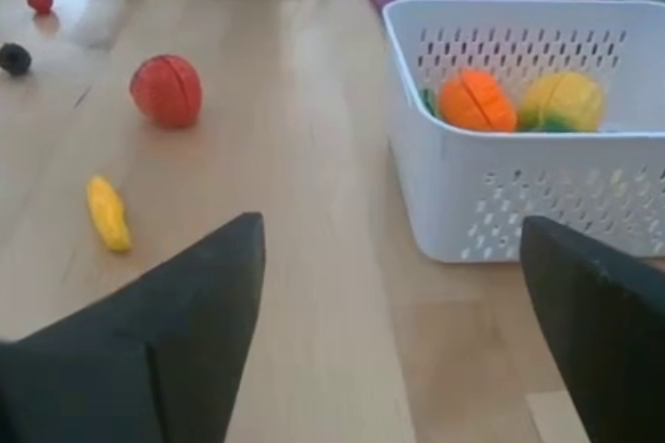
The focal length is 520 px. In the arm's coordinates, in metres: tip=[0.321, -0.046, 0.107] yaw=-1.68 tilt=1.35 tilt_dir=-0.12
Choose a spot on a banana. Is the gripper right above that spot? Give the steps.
Banana: pixel (103, 197)
Spot straight below the gripper: below the picture
Gap right in the picture ≈ -0.138 m
Gap up in the picture ≈ 0.145 m
Picture right, in the arm's axes = (cos(yaw), sin(yaw)) = (cos(-1.68), sin(-1.68)) = (-0.109, -0.994)
Picture up, in the arm's axes = (-sin(yaw), cos(yaw)) = (0.994, -0.109)
Move = gap right * picture right + gap up * picture up = -0.138 * (-0.109, -0.994) + 0.145 * (0.994, -0.109) = (0.159, 0.121) m
Target = tip + move = (0.321, -0.046) + (0.159, 0.121) = (0.480, 0.075) m
Distance to move = sqrt(0.159^2 + 0.121^2) = 0.200 m
Lined up (within 0.02 m)? 0.200 >= 0.02, so no
